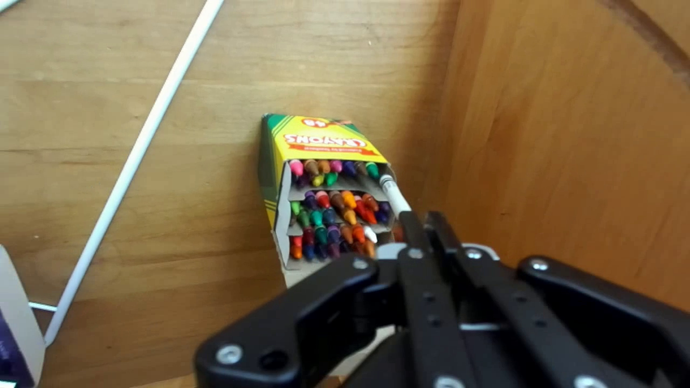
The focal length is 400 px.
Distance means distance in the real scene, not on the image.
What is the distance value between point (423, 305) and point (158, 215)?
11.44 inches

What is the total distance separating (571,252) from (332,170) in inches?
6.06

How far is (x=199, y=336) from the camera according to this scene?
1.334 ft

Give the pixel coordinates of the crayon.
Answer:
(396, 196)

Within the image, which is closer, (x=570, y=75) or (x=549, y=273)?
(x=549, y=273)

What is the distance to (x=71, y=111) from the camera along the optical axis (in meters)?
0.268

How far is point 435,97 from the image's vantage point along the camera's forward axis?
0.357 meters

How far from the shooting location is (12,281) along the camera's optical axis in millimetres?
258

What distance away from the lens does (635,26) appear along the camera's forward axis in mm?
194

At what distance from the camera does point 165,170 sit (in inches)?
12.18

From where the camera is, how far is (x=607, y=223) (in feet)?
0.708

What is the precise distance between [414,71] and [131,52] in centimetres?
21.4

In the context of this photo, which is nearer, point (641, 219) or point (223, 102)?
point (641, 219)

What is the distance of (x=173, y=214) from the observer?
33.0cm

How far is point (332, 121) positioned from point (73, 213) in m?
0.212

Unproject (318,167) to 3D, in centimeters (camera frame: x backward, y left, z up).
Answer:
(-25.0, 1.9, 1.8)

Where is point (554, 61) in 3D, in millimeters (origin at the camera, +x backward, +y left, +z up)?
(-240, -125, 81)
